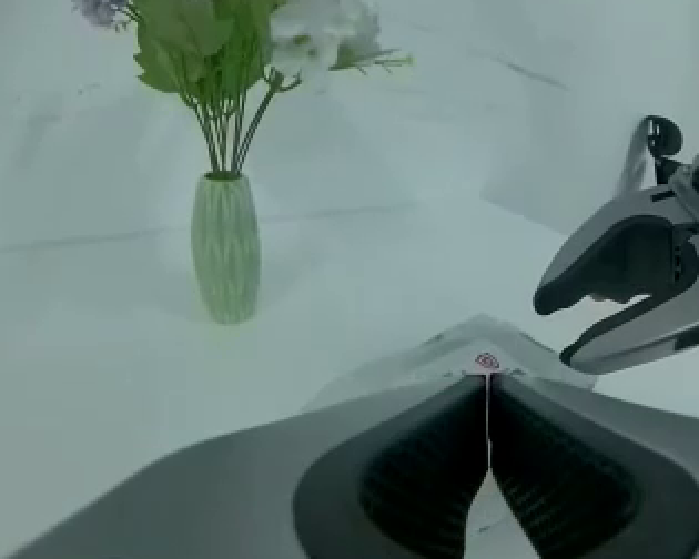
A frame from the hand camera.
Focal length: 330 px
When the surface at (260, 287) and the surface at (651, 5) are compared by camera distance, the farther is the surface at (651, 5).
When the surface at (464, 202) and the surface at (196, 127) are compared by camera distance, the farther is the surface at (464, 202).
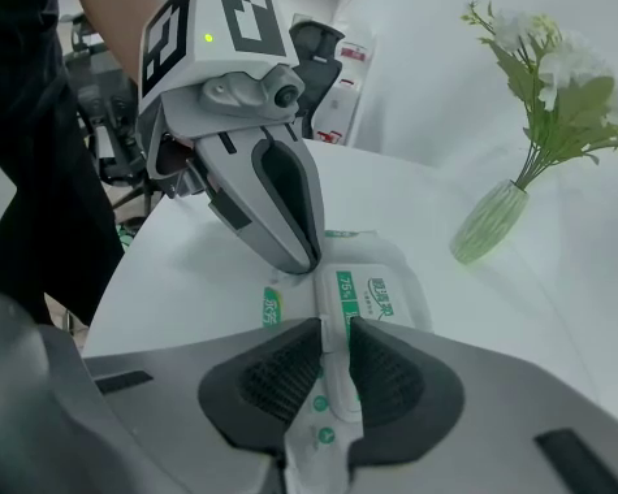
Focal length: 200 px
When the surface at (371, 66) and the surface at (332, 315) are compared by camera distance, the farther is the surface at (371, 66).
When the surface at (462, 243) and the surface at (217, 284) are compared by camera distance, the farther is the surface at (462, 243).
